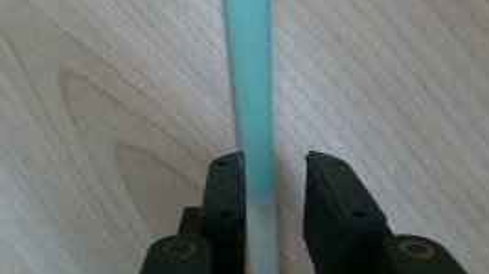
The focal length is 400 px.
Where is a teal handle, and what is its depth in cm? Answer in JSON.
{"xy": [243, 35], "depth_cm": 12.4}
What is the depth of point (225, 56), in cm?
12.9
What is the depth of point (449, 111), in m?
0.132
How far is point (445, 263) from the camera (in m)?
0.065
